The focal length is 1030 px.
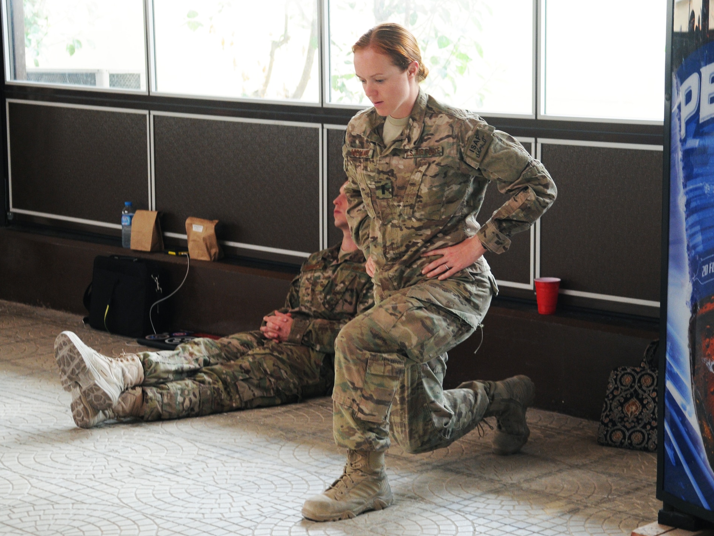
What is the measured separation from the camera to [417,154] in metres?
3.56

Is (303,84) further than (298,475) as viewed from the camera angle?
Yes

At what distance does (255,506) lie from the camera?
3.55 metres

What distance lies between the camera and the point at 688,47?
114 inches

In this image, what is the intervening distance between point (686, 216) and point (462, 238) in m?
0.87

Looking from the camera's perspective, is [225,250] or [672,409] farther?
[225,250]

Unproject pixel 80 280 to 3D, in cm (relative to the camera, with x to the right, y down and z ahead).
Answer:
(-186, 9, 694)

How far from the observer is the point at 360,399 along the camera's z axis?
3.33 metres

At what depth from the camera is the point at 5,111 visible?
25.2ft

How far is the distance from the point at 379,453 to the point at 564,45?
2302 mm

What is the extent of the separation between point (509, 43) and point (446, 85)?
17.7 inches

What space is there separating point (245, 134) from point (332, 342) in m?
1.93

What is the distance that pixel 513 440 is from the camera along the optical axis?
4135mm

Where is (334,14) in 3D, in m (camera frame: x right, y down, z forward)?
(-0.12, -1.42, 5.77)

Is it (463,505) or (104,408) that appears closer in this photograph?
(463,505)

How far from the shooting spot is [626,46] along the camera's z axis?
460cm

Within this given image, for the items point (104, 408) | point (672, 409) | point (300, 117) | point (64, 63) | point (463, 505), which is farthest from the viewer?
point (64, 63)

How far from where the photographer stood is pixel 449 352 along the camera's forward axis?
5.13 meters

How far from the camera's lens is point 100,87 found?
705 cm

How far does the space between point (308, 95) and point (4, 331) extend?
242 centimetres

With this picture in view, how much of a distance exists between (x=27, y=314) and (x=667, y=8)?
517 cm

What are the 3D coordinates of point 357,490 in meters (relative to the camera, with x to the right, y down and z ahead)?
(0.00, 0.74, 3.44)

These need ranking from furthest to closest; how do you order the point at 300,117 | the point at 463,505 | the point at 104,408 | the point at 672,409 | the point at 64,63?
the point at 64,63
the point at 300,117
the point at 104,408
the point at 463,505
the point at 672,409
